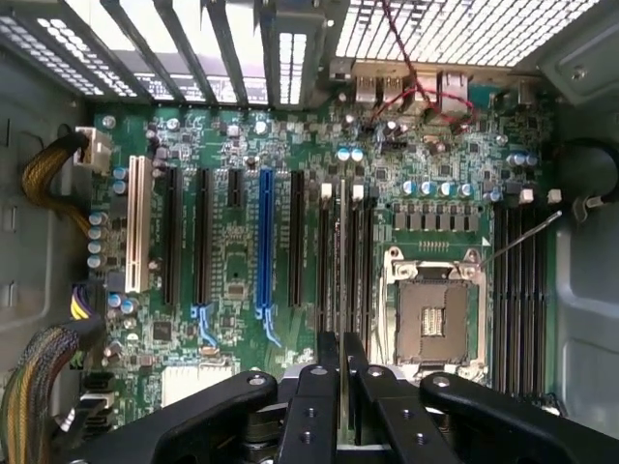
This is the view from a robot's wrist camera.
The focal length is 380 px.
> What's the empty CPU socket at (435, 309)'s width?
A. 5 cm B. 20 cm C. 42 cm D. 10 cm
A
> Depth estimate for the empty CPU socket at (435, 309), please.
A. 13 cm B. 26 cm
B
